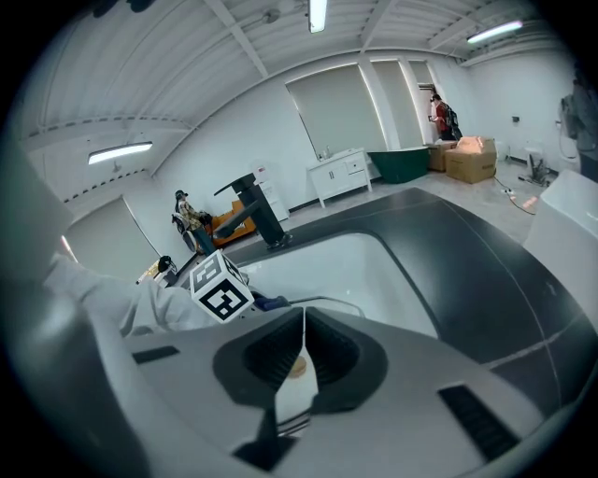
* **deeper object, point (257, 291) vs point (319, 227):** point (319, 227)
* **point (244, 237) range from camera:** 290.6 centimetres
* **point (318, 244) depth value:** 29.8 centimetres
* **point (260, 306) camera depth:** 25.5 centimetres
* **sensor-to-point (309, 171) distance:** 222.4 centimetres
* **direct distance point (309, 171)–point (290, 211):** 109.9 centimetres
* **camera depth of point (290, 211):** 310.5 centimetres
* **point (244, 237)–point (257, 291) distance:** 288.5 centimetres
